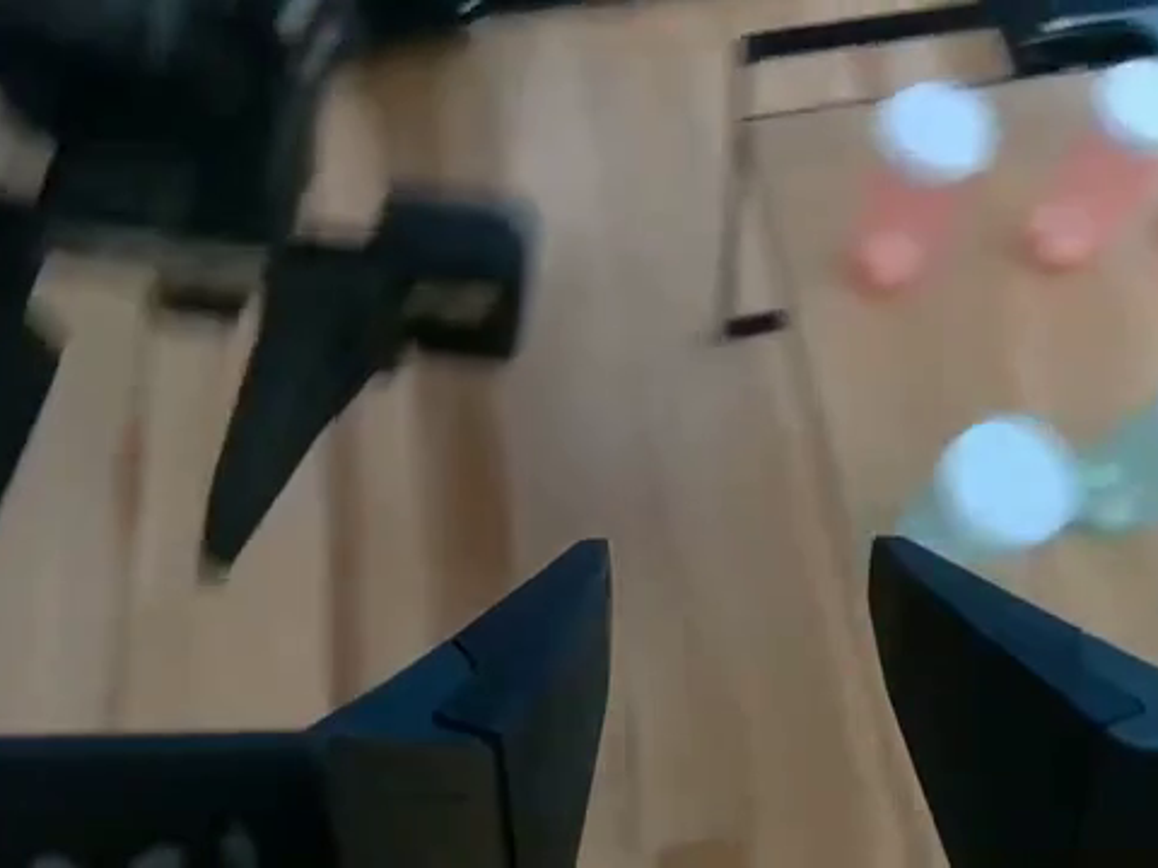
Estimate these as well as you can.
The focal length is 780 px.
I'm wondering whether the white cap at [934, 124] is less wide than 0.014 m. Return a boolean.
false
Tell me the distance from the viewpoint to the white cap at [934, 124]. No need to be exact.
~0.19 m
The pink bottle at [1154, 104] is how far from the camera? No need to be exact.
~0.19 m
